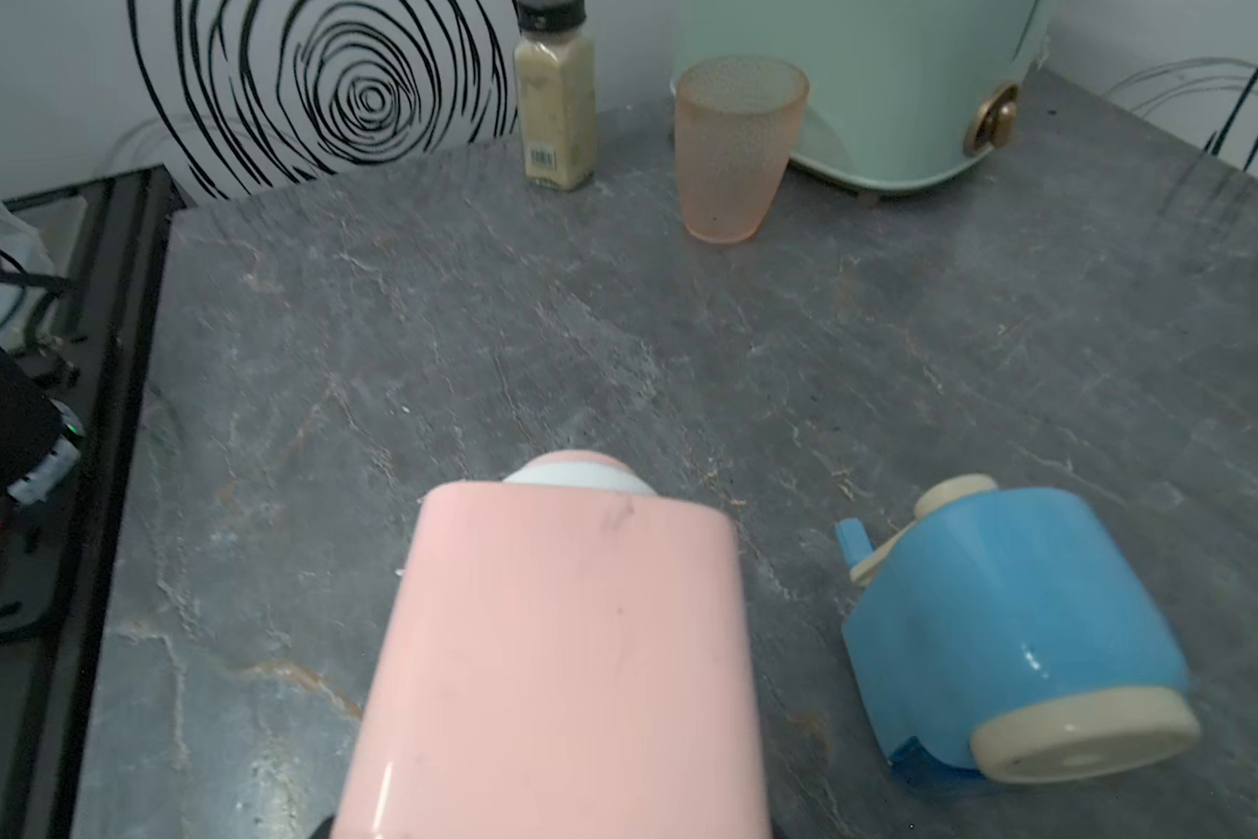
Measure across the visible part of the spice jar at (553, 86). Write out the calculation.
True span ≈ 5.0 cm
Endpoints: (518, 87), (593, 85)
Span in the image = √((593 - 518)² + (87 - 85)²) = 75 px
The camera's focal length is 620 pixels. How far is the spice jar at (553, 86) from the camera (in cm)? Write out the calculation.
Depth = focal length × true span / span in the image = 620 × 5.0 / 75 = 41.3 cm
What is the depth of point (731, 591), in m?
0.090
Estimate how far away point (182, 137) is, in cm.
51.7
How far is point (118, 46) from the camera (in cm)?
46.6
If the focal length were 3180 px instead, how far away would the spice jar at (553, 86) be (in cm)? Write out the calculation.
Depth = focal length × true span / span in the image = 3180 × 5.0 / 75 = 212.0 cm
